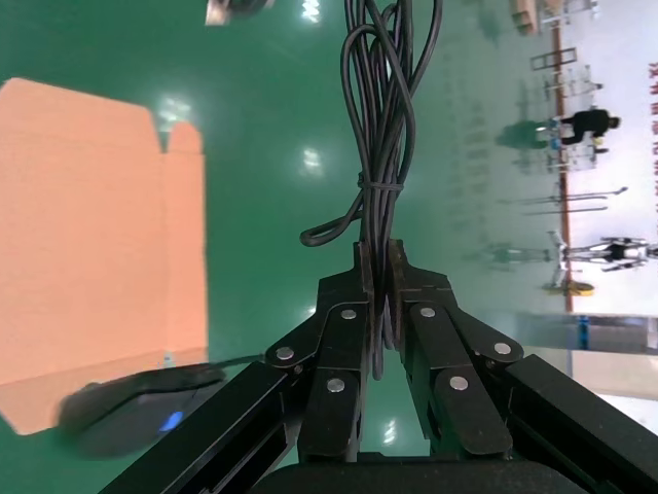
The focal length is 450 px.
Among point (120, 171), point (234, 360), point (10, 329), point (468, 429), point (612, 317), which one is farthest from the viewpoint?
point (612, 317)

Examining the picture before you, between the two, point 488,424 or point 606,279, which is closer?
point 488,424

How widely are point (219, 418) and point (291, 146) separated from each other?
2.385 feet

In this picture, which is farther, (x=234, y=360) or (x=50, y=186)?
(x=234, y=360)

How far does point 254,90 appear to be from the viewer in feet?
2.370

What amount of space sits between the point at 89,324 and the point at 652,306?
3.985m

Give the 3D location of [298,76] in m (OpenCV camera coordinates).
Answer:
(-0.053, -0.304, 0.808)

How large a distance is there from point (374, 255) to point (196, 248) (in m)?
0.496

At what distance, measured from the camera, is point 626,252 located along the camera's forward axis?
3.418m

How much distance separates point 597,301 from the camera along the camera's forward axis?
3.525 m

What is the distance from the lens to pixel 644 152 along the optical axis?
133.09 inches

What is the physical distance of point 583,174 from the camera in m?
3.581

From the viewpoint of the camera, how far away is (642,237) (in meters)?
3.378

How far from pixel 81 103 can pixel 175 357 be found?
1.015 feet

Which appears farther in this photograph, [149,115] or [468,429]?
[149,115]

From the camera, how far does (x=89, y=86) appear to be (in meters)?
0.503

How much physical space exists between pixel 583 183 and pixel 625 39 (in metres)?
1.168

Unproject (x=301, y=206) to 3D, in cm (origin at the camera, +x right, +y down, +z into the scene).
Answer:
(-4.7, -7.1, 79.5)

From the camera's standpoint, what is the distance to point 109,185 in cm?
50.1

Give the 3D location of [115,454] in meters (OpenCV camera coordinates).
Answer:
(-0.240, 0.234, 0.512)

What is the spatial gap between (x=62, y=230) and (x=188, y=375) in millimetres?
234

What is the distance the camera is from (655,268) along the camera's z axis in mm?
3324

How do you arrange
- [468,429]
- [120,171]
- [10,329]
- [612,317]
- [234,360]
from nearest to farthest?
[468,429] < [10,329] < [120,171] < [234,360] < [612,317]
